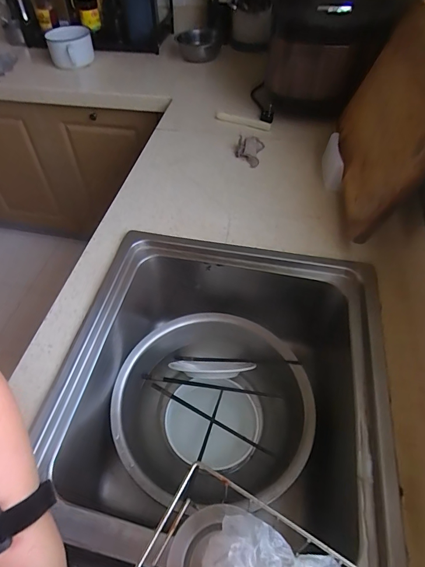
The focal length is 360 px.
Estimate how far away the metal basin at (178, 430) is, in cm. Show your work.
Endpoints: (110, 409), (316, 409)
Real size ~ 35.2 cm
Size in the image = 316 - 110 = 206 px
Depth = focal length * real size / size in the image = 360 * 35.2 / 206 = 61.5 cm
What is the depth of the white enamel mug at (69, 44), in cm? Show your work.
Endpoints: (47, 47), (93, 47)
Real size ~ 14.9 cm
Size in the image = 93 - 47 = 46 px
Depth = focal length * real size / size in the image = 360 * 14.9 / 46 = 116.6 cm
